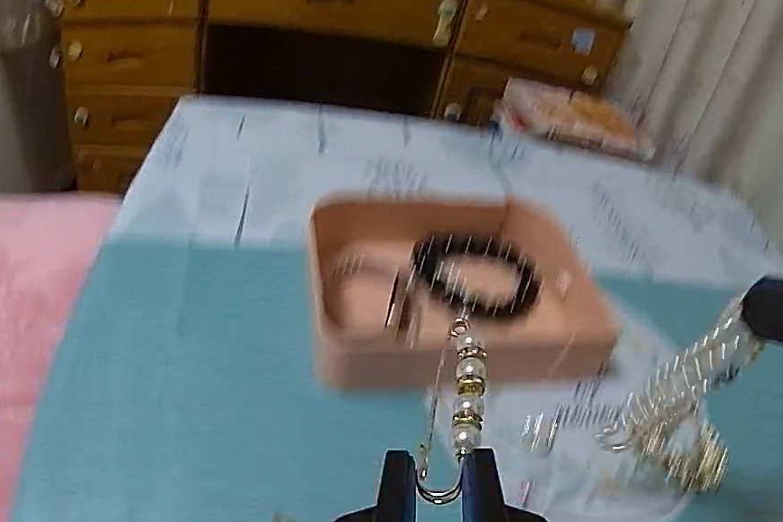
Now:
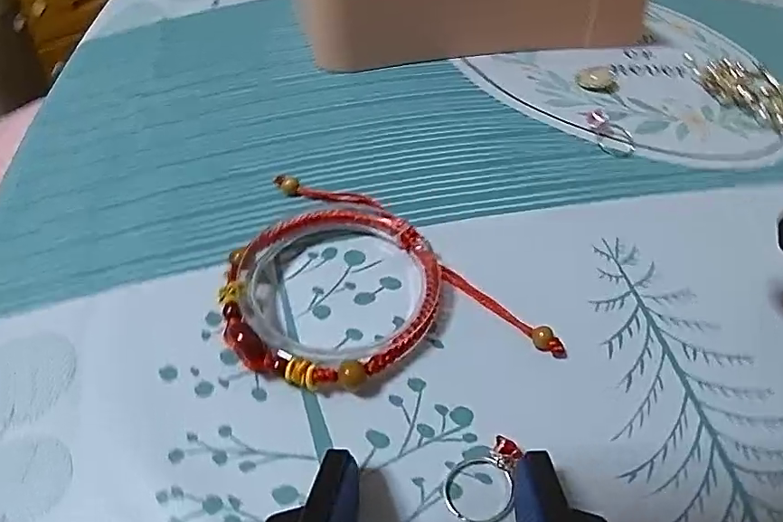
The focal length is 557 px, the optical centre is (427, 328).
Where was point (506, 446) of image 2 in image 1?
out of view
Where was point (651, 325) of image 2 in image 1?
out of view
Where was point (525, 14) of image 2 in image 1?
[496, 366]
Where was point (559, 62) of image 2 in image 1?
[516, 404]
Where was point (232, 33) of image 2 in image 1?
[248, 296]
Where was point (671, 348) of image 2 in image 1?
out of view
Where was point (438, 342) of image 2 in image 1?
out of view
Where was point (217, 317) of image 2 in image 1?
out of view
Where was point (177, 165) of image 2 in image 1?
[194, 468]
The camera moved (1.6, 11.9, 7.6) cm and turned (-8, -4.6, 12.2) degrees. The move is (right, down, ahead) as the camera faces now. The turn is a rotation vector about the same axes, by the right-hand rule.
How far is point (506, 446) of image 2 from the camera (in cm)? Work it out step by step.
Match in image 1: out of view, so can't triangulate
Estimated depth ~ 13.4 cm
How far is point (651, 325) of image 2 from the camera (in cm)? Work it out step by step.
Match in image 1: out of view, so can't triangulate
Estimated depth ~ 15.7 cm
